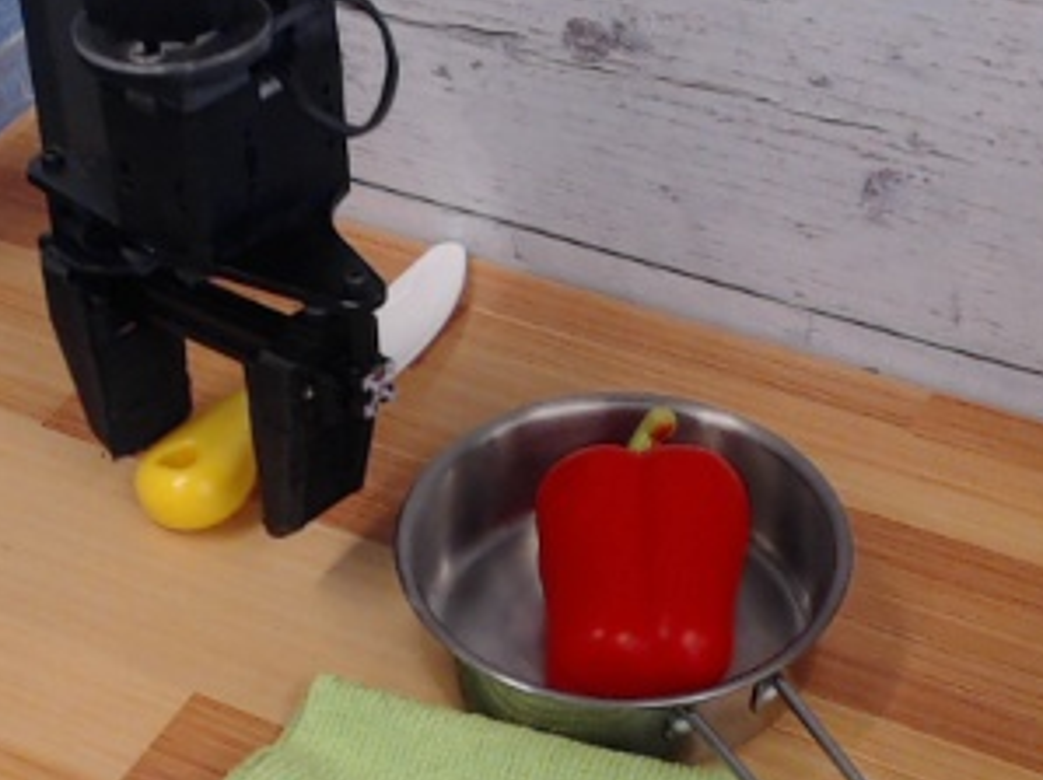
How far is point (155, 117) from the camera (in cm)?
43.1
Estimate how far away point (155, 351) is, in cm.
50.3
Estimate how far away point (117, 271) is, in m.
0.48
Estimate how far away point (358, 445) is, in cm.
47.8
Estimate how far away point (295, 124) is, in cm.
45.0
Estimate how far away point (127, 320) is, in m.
0.49
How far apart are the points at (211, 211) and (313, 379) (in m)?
0.04
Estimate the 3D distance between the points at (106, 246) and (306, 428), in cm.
7.2
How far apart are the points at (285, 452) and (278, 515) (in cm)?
2.1
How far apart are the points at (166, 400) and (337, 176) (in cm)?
7.7
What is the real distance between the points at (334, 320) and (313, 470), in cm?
4.2
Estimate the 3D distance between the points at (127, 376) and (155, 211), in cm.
6.0
